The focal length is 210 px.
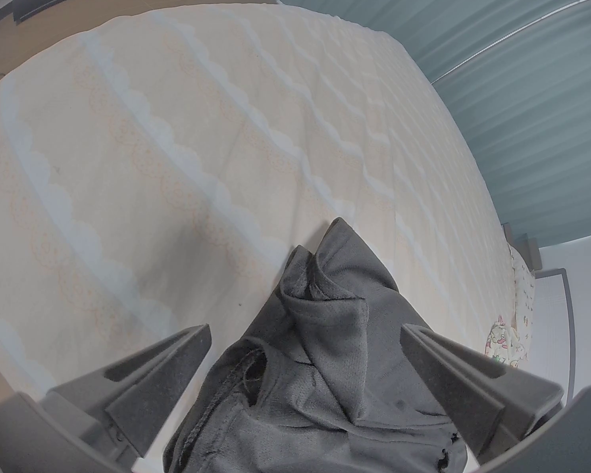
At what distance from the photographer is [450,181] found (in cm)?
42.2

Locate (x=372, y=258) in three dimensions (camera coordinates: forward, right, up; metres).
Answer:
(0.167, 0.065, -0.019)

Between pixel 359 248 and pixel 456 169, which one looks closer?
pixel 359 248

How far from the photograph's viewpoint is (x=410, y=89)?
1.558 ft

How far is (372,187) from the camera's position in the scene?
0.221 m

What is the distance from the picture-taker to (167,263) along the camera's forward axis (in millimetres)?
105

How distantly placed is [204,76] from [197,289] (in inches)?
6.66

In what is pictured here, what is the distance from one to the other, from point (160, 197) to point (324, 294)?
117 mm

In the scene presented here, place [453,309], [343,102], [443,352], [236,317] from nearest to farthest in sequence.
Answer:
[443,352]
[236,317]
[343,102]
[453,309]

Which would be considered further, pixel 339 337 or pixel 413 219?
pixel 413 219

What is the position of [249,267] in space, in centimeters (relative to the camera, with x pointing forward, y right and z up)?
(13.0, -3.0, -2.0)

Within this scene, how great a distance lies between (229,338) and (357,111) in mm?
304

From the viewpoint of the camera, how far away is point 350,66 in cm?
29.0

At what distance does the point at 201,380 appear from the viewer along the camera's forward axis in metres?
0.098

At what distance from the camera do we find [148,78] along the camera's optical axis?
11.1cm

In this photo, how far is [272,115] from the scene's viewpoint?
17.1cm

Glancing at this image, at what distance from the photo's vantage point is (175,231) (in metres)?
0.111

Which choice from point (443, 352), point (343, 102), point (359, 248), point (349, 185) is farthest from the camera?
point (343, 102)

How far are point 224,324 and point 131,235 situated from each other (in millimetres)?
73

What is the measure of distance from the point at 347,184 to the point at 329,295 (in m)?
0.120

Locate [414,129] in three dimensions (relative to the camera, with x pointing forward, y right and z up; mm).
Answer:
(369, 255, 228)

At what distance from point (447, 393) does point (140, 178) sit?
0.181 metres

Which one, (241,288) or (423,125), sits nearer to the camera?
(241,288)
